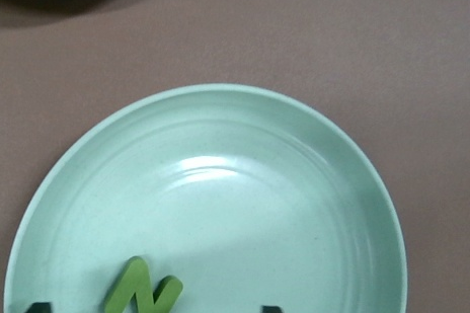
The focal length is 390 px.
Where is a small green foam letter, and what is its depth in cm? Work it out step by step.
Location: (134, 282)
Edges: (116, 282), (168, 312)
Apparent size = sqrt((168 - 116)^2 + (312 - 282)^2) = 60 px
Actual size: about 3.0 cm
Depth = focal length * actual size / apparent size = 390 * 3.0 / 60 = 19.5 cm
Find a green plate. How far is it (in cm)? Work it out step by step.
Location: (242, 194)
Edges: (12, 251), (403, 251)
Apparent size = 403 - 12 = 391 px
Actual size: about 19.1 cm
Depth = focal length * actual size / apparent size = 390 * 19.1 / 391 = 19.1 cm
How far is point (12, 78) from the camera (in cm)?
18.9
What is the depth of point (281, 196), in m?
0.215
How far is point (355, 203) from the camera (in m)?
0.212
